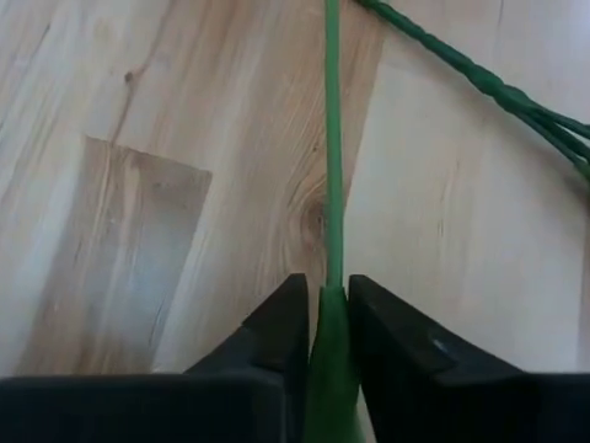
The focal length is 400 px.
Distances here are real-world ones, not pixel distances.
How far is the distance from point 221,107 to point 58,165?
0.053m

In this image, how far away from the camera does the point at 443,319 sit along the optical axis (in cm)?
12.8

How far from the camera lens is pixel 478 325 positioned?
12.9 cm

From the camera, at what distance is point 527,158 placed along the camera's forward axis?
147mm

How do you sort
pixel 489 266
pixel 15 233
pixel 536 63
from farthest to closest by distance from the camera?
pixel 536 63, pixel 489 266, pixel 15 233

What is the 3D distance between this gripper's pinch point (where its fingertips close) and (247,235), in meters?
0.032

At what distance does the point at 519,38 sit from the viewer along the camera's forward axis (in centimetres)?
16.0

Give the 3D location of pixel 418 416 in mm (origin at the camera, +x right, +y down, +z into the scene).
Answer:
(19, 30, 61)

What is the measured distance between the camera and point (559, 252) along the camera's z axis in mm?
140

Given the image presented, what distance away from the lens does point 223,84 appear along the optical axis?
134 millimetres

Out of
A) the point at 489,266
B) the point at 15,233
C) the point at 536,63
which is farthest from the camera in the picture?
the point at 536,63

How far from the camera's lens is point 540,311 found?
134 mm

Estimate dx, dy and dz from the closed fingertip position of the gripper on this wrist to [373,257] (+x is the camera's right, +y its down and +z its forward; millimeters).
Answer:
(16, -8, 19)

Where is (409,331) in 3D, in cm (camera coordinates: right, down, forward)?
(2.1, 2.0, 7.2)

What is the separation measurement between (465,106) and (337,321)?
9.7 cm

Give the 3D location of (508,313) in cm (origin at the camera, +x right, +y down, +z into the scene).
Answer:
(7.1, 3.0, 13.2)

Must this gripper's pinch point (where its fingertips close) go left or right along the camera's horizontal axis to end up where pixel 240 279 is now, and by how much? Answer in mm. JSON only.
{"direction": "left", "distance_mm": 26}

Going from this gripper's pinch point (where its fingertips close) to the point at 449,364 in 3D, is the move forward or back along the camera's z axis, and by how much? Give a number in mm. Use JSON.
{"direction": "back", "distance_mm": 49}

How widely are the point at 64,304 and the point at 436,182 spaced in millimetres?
123

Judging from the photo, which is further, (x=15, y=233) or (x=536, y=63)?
(x=536, y=63)

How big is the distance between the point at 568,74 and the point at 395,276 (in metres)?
0.114

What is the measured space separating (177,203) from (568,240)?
0.447ft

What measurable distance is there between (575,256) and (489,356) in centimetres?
10.4

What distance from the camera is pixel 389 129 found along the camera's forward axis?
14.1 cm

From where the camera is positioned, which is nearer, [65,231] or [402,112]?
[65,231]

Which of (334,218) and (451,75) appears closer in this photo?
(334,218)

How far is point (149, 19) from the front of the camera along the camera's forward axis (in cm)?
13.5
